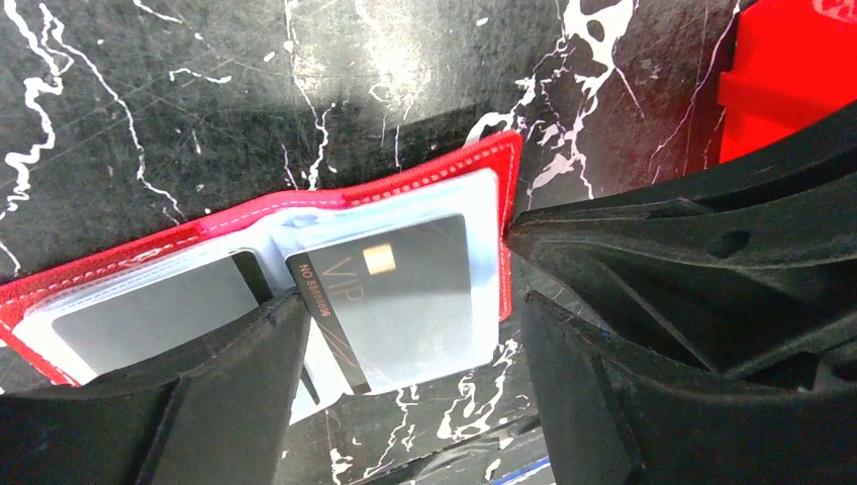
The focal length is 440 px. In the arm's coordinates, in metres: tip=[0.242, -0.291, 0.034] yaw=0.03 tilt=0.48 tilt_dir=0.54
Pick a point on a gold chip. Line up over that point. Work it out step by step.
Gold chip: at (379, 258)
Going straight down, the gripper lands at: (410, 293)
Gap right in the picture: about -0.009 m
Gap up in the picture: about 0.018 m
Picture right, in the arm's axes = (cos(yaw), sin(yaw)) = (cos(0.03), sin(0.03)) = (1.000, 0.030)
Picture up, in the arm's axes = (-sin(yaw), cos(yaw)) = (-0.030, 1.000)
Move = gap right * picture right + gap up * picture up = -0.009 * (1.000, 0.030) + 0.018 * (-0.030, 1.000) = (-0.010, 0.018) m
Goal = tip + move = (0.242, -0.291) + (-0.010, 0.018) = (0.232, -0.273) m
Distance to move = sqrt((-0.010)^2 + 0.018^2) = 0.021 m
Lined up before moving (within 0.02 m)? 0.021 >= 0.02, so no
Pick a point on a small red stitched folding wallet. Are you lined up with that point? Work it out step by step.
Small red stitched folding wallet: at (426, 206)
Going straight down, the gripper lands at: (410, 293)
Gap right in the picture: about 0.007 m
Gap up in the picture: about 0.033 m
Picture right, in the arm's axes = (cos(yaw), sin(yaw)) = (cos(0.03), sin(0.03)) = (1.000, 0.030)
Picture up, in the arm's axes = (-sin(yaw), cos(yaw)) = (-0.030, 1.000)
Move = gap right * picture right + gap up * picture up = 0.007 * (1.000, 0.030) + 0.033 * (-0.030, 1.000) = (0.006, 0.033) m
Goal = tip + move = (0.242, -0.291) + (0.006, 0.033) = (0.248, -0.258) m
Distance to move = sqrt(0.006^2 + 0.033^2) = 0.034 m
Lined up (within 0.02 m)? 0.034 >= 0.02, so no
